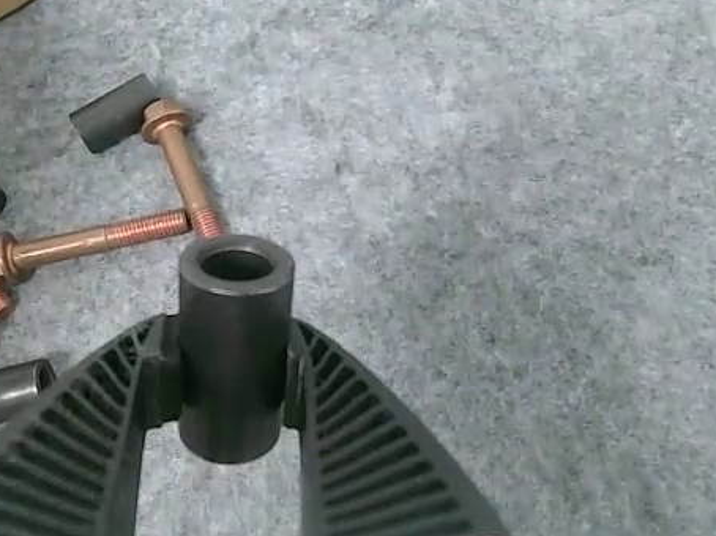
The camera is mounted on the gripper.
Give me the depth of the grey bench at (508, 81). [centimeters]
27.2 cm
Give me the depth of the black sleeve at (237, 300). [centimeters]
11.6 cm
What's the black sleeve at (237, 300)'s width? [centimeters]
1.9 cm
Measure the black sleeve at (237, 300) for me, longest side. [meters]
0.042 m
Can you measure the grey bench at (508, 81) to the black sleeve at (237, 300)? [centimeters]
19.5 cm
